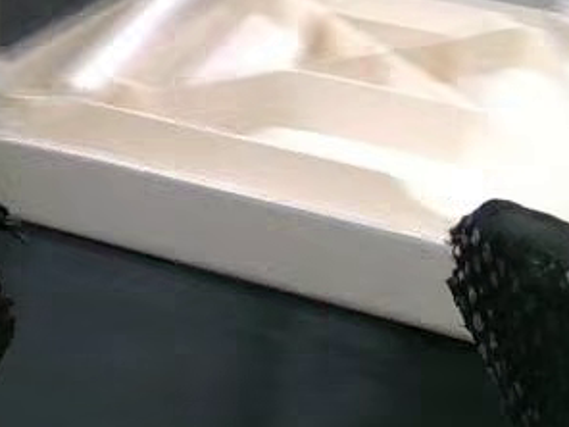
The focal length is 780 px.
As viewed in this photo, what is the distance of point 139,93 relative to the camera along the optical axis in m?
0.356

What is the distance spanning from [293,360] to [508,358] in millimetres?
150

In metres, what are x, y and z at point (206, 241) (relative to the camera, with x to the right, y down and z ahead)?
(-0.027, 0.009, 0.269)

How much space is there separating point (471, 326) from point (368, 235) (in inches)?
6.58

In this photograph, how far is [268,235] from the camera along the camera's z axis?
0.884 ft

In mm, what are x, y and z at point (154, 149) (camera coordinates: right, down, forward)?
(-48, -24, 285)

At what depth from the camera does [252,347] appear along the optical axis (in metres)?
0.241

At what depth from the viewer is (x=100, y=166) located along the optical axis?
26.5cm

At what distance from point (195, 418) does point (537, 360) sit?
0.135 meters

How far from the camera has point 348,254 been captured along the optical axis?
0.884 feet

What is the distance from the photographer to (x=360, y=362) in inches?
9.66

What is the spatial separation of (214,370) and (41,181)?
9.8 cm

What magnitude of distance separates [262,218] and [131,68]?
0.150 m

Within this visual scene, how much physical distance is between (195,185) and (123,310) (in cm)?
5.0

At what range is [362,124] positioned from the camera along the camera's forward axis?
40.4 cm

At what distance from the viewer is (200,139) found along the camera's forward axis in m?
0.283

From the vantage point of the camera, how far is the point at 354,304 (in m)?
0.273

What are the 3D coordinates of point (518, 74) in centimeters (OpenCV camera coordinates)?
(14.8, -9.0, 52.3)
